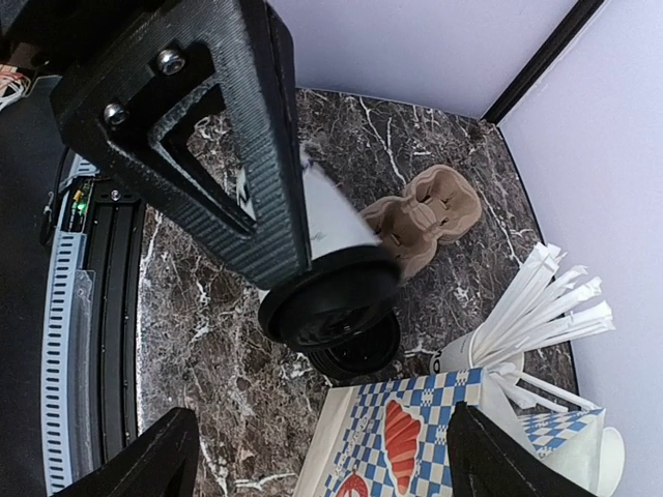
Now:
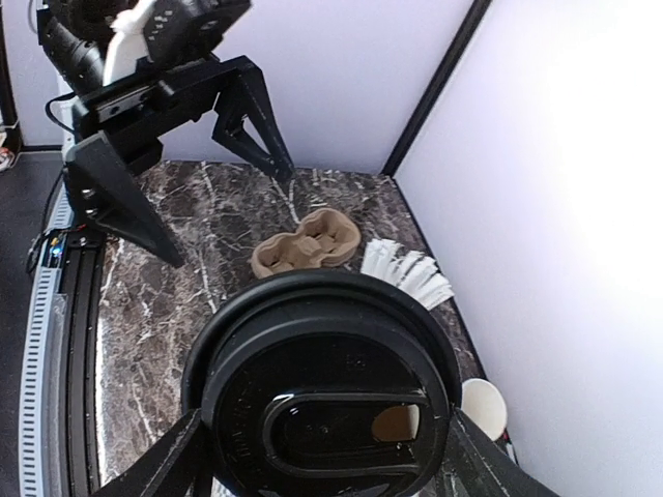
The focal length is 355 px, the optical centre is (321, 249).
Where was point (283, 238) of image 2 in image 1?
[391, 204]
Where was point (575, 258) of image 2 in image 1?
out of view
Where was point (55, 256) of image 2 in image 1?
[79, 213]
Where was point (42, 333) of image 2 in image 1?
[64, 326]
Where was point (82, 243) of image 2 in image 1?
[114, 198]
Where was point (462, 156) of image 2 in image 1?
[594, 122]
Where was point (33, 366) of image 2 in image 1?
[55, 369]
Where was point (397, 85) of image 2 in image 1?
[523, 19]
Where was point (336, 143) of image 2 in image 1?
[440, 77]
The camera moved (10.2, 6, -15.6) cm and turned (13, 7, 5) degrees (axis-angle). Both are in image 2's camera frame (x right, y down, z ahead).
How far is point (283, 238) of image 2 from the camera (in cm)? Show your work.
Same point in image 1: (391, 204)
Lens distortion: small
Corrected for the turn = (391, 204) rotated by (-13, -7, -5) degrees = (346, 281)
Disparity in x = 346 − 283 = 63 px
Pixels from centre = 346 − 321 = 25 px
Depth = (focal length × move right − pixels from centre × move ahead) / disparity = (355 × 10.2 − 25 × (-15.6)) / 63 = (3621 − (-390)) / 63 = 4011 / 63 = 63.7 cm
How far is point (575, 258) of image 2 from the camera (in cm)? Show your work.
Same point in image 1: out of view, so can't triangulate
Depth by eye ≈ 50.4 cm
